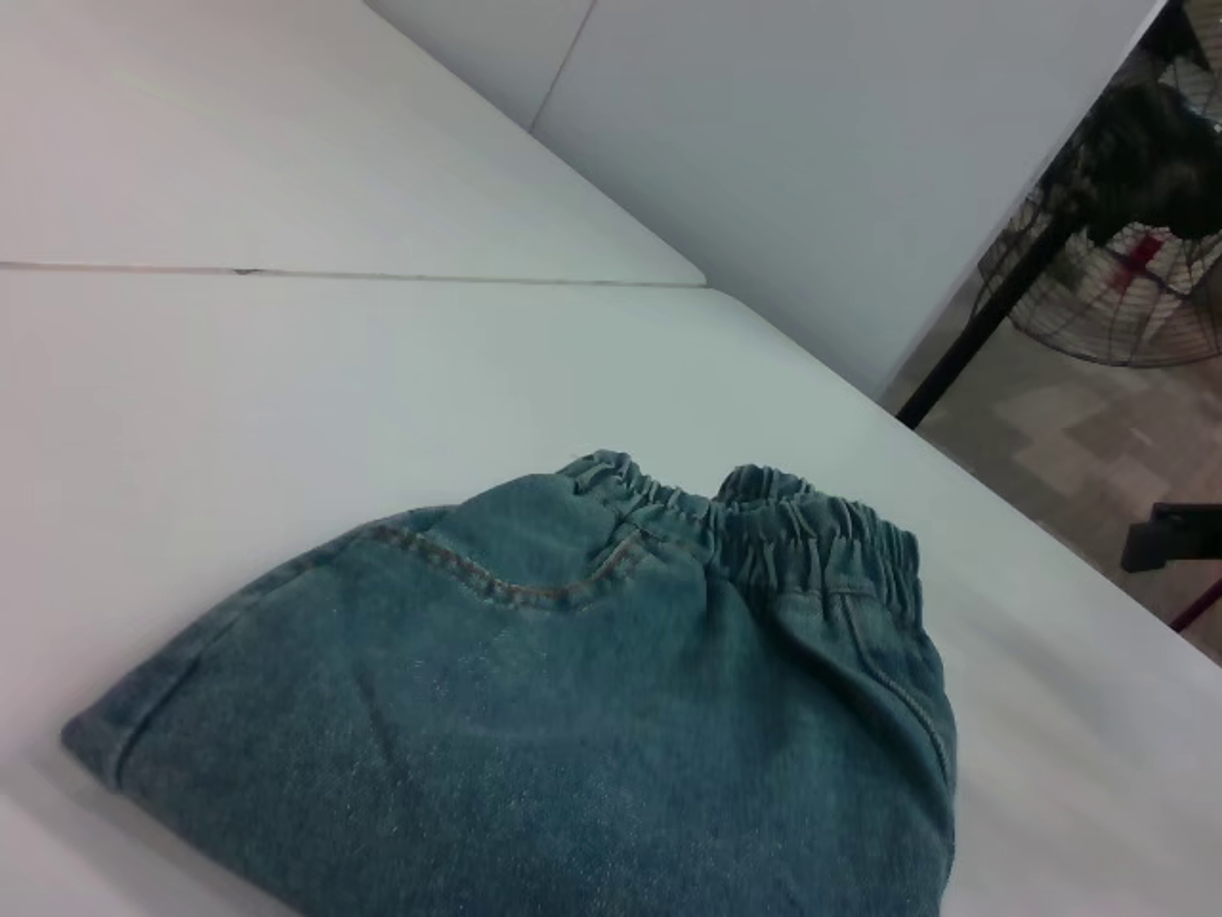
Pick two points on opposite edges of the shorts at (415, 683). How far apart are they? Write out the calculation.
Real span ≈ 24.5 cm
Edge pixels: (117, 683), (944, 683)
Apparent span = 944 − 117 = 827 px
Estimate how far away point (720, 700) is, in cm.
34.7
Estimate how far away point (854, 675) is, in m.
0.36
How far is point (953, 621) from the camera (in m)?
0.59
